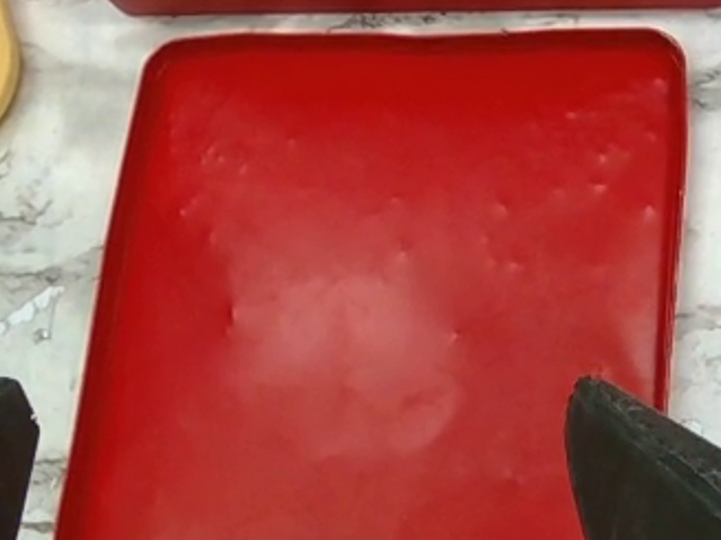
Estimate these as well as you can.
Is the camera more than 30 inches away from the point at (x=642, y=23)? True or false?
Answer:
false
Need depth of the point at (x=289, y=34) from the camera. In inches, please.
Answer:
14.2 inches
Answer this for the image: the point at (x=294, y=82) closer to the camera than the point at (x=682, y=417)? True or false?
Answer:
false
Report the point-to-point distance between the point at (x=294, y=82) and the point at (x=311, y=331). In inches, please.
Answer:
3.8 inches
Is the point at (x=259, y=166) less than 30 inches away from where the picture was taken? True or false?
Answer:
true
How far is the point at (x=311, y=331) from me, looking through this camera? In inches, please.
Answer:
13.3 inches
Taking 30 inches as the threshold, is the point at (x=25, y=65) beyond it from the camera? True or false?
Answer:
false
